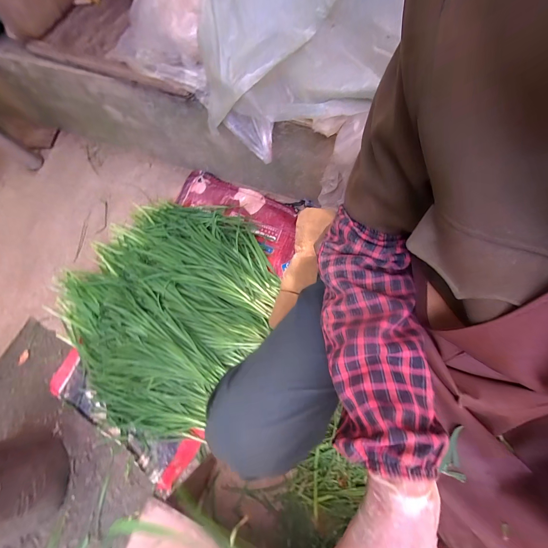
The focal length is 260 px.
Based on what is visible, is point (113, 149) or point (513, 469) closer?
point (513, 469)

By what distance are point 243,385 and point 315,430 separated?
10.2 cm

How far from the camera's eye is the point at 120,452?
0.758 m

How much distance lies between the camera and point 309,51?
549 millimetres

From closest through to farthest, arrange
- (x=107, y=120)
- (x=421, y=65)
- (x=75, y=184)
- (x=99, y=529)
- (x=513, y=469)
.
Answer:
1. (x=421, y=65)
2. (x=513, y=469)
3. (x=99, y=529)
4. (x=107, y=120)
5. (x=75, y=184)

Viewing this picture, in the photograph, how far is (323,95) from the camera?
21.64 inches

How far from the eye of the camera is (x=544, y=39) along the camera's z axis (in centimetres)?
12.2

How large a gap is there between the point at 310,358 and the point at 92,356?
2.339 feet

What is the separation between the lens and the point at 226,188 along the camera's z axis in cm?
97.1

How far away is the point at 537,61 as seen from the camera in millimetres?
128

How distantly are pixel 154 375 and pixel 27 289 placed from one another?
2.152ft

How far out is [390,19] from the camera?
0.462 meters

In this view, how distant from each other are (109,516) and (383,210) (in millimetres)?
1036

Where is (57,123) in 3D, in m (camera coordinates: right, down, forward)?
(-0.976, -0.678, 1.165)

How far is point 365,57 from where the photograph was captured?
51.0cm

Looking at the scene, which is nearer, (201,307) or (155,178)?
(201,307)

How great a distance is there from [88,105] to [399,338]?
4.018ft

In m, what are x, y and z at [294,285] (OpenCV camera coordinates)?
(0.050, 0.028, 0.617)

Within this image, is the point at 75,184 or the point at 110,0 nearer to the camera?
the point at 110,0

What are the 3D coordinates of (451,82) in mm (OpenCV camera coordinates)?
(97, -104, 141)

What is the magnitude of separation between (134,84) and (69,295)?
632mm

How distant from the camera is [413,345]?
0.254m

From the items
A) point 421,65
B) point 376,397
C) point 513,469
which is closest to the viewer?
point 421,65
